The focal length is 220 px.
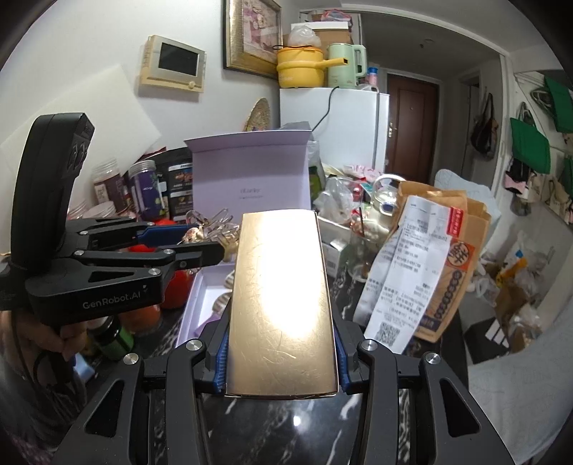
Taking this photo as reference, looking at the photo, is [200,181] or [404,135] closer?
[200,181]

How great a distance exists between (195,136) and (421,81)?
12.375 feet

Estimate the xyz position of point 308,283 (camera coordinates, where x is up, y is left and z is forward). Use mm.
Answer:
(-19, -12, 102)

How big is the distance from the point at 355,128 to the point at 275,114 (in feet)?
1.505

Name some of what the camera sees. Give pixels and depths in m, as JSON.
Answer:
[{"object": "gold box", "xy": [283, 304], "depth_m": 0.096}, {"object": "purple box tray", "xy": [201, 293], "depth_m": 0.396}]

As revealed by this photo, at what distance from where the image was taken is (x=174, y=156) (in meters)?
0.381

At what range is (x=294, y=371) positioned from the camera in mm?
78

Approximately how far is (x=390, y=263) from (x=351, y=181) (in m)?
0.473

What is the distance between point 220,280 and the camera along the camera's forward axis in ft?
1.412

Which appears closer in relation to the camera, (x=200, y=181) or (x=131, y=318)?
(x=131, y=318)

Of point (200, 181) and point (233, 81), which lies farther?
point (233, 81)

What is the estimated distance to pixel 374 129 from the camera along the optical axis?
0.823m

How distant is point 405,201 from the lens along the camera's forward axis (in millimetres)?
271

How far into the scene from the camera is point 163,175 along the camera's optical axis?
390mm

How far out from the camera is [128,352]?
282mm

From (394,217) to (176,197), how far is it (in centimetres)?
40.2

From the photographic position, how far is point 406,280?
0.915 feet

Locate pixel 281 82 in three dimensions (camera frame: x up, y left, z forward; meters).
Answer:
(0.761, 0.004, 0.834)
